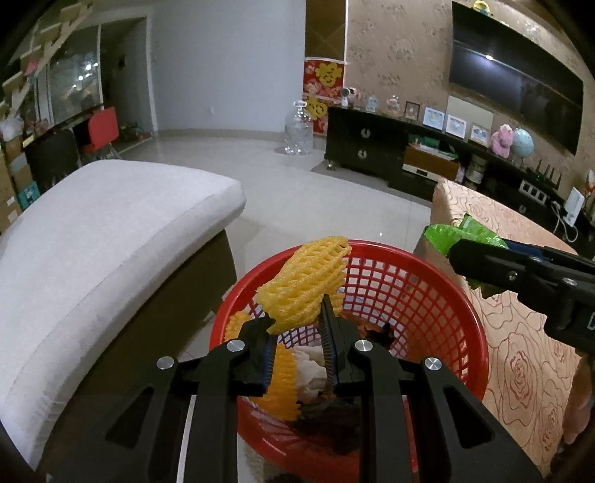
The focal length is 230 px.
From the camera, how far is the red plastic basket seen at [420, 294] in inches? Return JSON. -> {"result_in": 8.0}
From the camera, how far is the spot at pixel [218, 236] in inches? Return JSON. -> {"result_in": 17.7}
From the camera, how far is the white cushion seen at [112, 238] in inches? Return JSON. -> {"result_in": 10.4}
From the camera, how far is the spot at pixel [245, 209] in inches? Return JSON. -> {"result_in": 44.1}
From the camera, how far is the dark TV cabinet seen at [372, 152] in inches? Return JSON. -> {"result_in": 50.3}
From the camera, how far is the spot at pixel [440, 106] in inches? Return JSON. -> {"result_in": 46.9}
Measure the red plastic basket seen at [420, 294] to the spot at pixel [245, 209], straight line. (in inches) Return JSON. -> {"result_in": 40.2}
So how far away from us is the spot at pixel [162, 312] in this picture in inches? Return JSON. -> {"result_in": 13.8}
